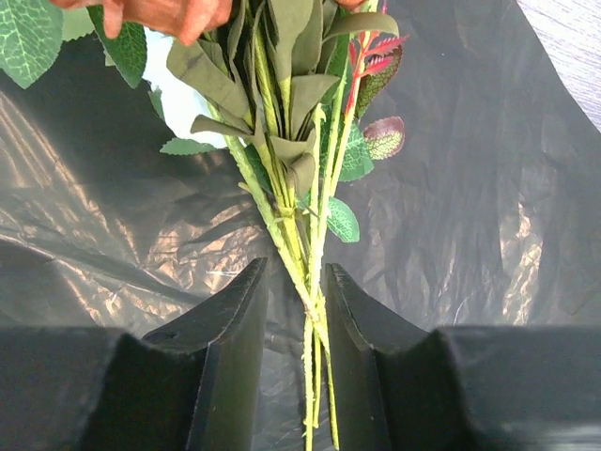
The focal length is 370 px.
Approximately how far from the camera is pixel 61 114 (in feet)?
0.509

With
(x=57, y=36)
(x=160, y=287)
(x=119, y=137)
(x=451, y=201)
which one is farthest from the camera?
(x=451, y=201)

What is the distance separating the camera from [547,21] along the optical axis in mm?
252

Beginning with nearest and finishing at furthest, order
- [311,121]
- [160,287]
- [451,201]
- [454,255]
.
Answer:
[311,121], [160,287], [451,201], [454,255]

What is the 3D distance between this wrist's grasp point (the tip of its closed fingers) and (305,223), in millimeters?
39

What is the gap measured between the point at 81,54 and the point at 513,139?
0.282 m

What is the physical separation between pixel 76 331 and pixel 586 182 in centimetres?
39.6

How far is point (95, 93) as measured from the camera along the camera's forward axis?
0.516 ft

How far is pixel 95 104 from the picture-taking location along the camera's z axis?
159mm

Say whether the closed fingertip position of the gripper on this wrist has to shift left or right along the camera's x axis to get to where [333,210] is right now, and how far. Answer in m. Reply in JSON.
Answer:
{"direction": "right", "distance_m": 0.019}

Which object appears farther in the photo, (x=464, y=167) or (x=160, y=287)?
(x=464, y=167)

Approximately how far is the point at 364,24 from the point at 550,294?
334 mm

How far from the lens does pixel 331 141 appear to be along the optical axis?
165mm

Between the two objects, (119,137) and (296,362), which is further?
(296,362)

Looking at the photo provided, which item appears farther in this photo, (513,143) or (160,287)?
(513,143)

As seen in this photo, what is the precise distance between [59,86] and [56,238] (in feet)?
0.225

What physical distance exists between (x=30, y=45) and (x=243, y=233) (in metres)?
0.129

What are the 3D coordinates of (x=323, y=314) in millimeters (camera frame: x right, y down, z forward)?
(13, 53, 218)

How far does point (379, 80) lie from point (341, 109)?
0.069 ft

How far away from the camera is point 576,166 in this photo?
0.313m

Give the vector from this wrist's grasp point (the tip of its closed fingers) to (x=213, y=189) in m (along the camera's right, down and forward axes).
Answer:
(-0.044, -0.037, 0.045)

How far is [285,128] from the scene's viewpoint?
0.132 metres

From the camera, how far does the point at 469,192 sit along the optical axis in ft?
0.911

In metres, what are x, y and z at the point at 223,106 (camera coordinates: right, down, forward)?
(-0.025, -0.037, 0.115)

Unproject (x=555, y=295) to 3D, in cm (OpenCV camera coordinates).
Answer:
(23.5, 6.5, 33.8)

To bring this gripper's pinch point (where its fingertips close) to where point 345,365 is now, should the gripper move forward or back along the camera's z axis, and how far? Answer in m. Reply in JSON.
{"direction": "back", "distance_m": 0.074}

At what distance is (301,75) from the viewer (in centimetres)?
12.0
